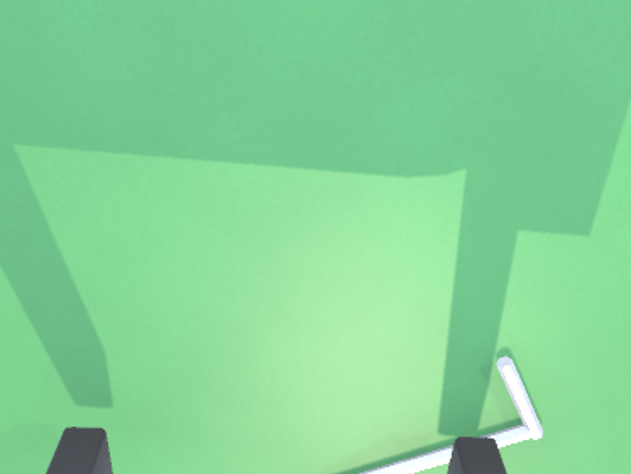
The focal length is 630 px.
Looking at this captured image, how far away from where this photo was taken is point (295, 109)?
9.7 centimetres

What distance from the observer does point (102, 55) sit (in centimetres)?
9.3

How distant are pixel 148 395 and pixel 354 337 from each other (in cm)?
4.4

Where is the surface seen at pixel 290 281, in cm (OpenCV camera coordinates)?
(-0.5, 0.8, 11.3)

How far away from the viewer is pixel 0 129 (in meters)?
0.099

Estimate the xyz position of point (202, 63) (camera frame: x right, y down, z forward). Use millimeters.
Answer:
(-17, -26, 93)

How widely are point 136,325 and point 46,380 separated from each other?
0.081ft

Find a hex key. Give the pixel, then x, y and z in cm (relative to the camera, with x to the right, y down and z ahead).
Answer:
(435, 456), at (2.5, 4.5, 13.1)

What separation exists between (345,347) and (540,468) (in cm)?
5.3

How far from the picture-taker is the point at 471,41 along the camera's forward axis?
0.091m

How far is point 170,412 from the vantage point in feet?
0.424

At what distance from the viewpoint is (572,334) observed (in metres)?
0.117

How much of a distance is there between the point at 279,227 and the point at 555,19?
53mm

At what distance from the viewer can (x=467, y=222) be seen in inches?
4.18

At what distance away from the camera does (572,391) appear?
0.124m
